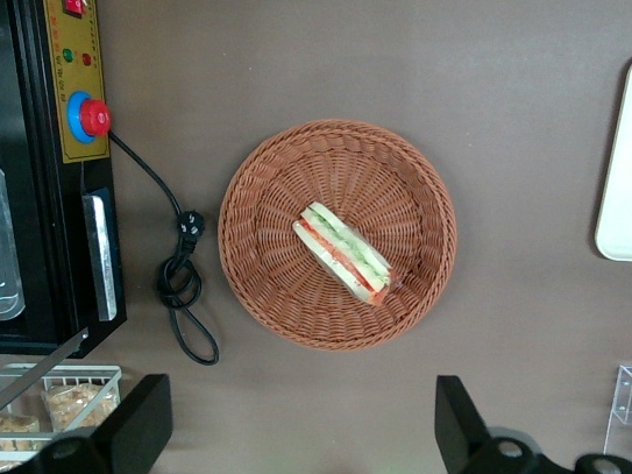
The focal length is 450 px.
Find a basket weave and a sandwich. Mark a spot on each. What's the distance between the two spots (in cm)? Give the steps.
Basket weave: at (354, 167), depth ≈ 57.1 cm
Sandwich: at (343, 253), depth ≈ 51.6 cm
Offset in the image plane ≈ 10.8 cm
Depth offset = 57.1 - 51.6 = 5.5 cm
Total distance = sqrt(offset in the image plane^2 + depth offset^2) = sqrt(10.8^2 + 5.5^2) = 12.1 cm
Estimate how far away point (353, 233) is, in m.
0.530
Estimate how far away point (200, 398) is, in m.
0.681
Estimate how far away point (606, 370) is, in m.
0.647
